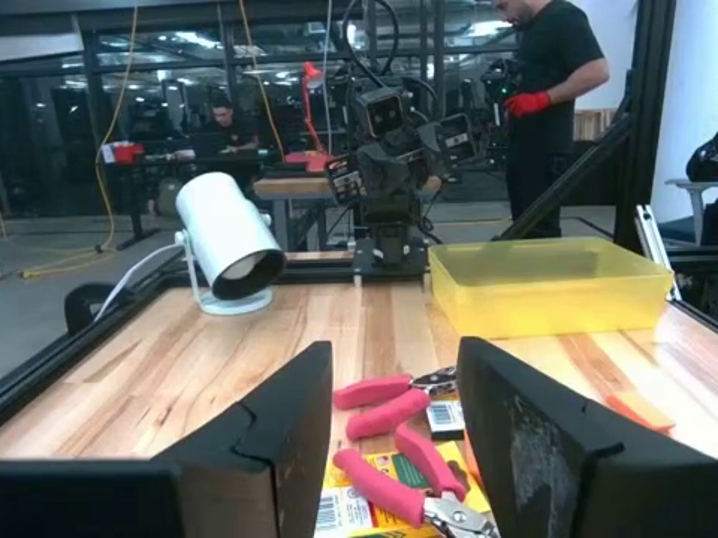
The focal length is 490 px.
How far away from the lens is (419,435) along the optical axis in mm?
369

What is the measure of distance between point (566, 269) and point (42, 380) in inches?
26.99

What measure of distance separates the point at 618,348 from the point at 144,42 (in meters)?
4.78

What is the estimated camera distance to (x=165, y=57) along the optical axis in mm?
4254

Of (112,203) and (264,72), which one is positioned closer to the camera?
(264,72)

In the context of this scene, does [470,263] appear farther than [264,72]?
No

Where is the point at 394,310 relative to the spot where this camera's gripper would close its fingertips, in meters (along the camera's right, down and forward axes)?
(0.038, 0.036, 0.550)

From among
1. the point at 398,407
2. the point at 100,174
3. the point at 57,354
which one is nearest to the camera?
the point at 398,407

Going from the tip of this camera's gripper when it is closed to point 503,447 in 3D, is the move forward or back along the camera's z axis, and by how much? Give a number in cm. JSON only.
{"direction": "back", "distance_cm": 2.8}

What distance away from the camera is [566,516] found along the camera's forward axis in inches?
2.48

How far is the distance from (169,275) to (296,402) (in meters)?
0.79

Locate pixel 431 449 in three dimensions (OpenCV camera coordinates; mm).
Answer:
(53, 132, 352)

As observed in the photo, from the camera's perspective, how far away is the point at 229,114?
408.6cm

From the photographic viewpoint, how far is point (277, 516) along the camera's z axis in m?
0.06

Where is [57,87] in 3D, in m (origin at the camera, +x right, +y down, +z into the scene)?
(-2.741, -1.652, 4.368)

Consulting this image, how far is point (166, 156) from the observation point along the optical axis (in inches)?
171.62

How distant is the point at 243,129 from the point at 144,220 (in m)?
1.50

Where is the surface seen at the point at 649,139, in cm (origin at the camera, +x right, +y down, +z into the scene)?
(41.1, -18.2, 68.3)

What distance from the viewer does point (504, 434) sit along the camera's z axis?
0.08m

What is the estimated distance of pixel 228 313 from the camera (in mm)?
665

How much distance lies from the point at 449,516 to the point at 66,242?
5.18 metres

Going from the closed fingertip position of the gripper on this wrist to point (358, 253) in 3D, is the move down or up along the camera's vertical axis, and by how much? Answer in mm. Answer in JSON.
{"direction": "up", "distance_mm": 46}

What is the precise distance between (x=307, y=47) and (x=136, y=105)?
1.64m

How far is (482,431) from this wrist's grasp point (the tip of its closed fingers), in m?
0.03

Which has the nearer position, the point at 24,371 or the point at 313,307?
the point at 24,371

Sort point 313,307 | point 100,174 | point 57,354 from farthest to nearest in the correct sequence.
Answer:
point 100,174 > point 313,307 > point 57,354

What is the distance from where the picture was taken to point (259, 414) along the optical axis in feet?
0.22
